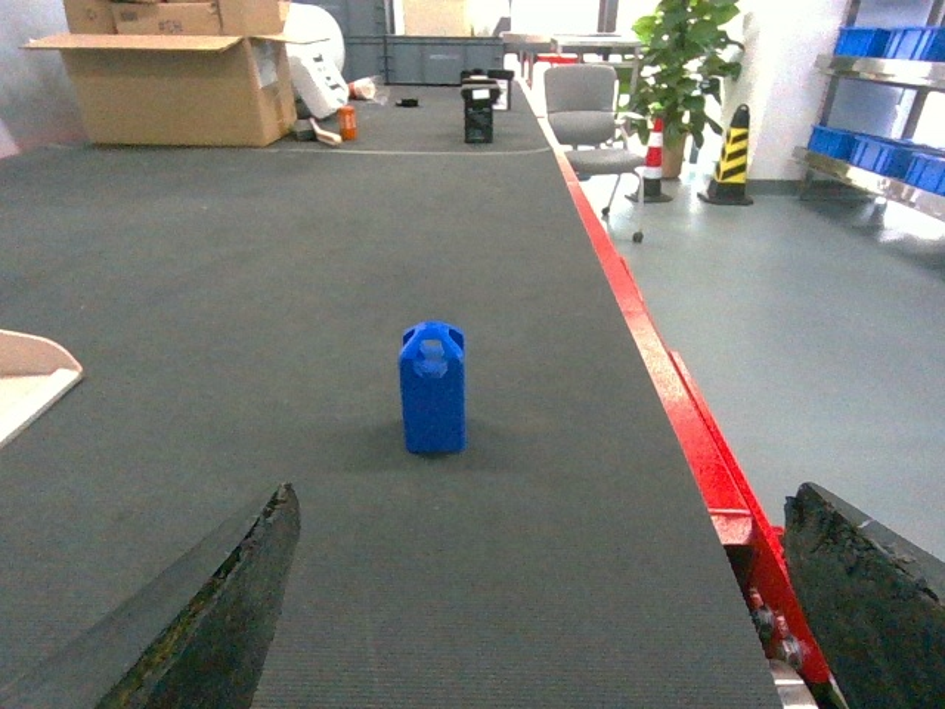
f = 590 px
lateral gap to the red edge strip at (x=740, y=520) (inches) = 6.2 to the right
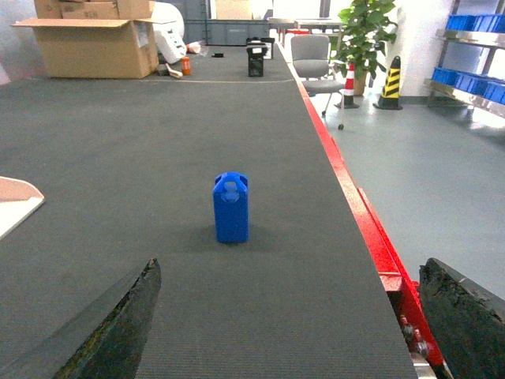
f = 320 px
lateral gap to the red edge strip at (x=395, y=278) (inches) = 6.2 to the right
